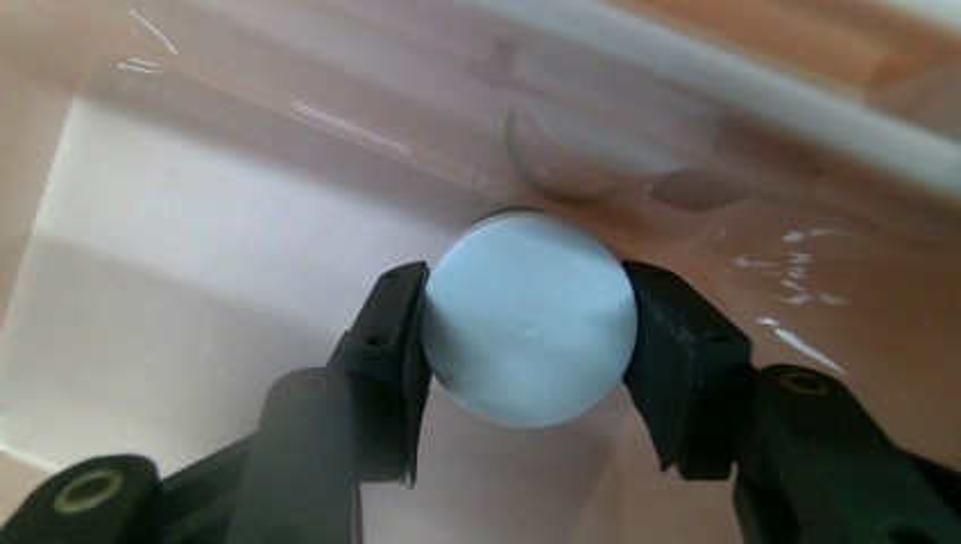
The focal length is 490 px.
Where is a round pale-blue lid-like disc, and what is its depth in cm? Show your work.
Position in the image: (529, 323)
Opposite edges: (432, 274), (624, 370)
Size in pixels = √((624 − 432)² + (370 − 274)²) = 215 px
Actual size ≈ 3.9 cm
Distance = focal length × actual size / size in pixels = 490 × 3.9 / 215 = 8.9 cm
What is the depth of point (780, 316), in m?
0.158
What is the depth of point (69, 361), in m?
0.165
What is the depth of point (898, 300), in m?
0.153
